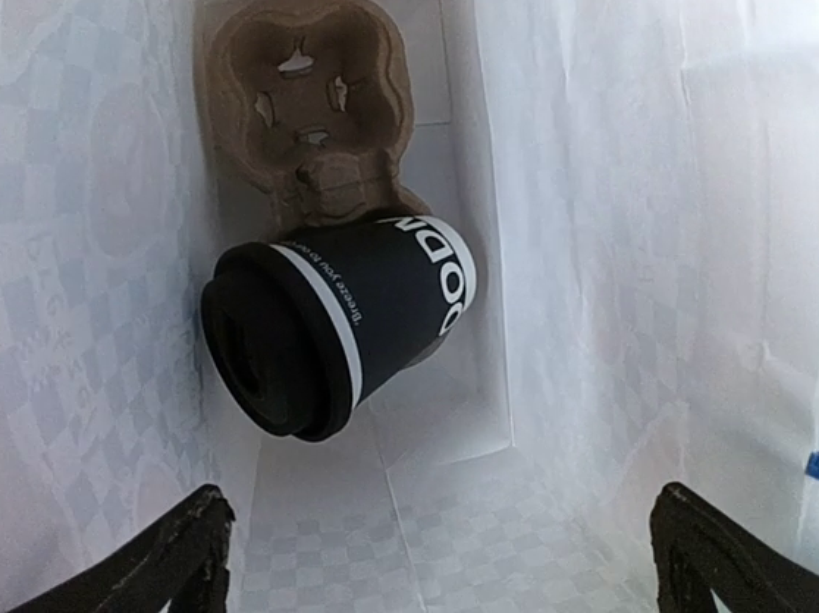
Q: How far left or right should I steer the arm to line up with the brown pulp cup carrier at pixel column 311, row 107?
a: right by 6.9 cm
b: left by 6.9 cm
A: b
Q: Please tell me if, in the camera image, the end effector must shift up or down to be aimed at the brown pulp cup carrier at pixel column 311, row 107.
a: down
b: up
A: b
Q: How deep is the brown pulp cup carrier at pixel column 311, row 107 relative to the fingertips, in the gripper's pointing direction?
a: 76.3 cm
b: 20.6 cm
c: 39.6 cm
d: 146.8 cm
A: b
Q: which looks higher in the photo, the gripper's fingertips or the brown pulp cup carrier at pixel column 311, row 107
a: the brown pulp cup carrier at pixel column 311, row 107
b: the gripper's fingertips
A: a
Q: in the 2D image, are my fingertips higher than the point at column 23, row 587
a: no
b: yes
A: b
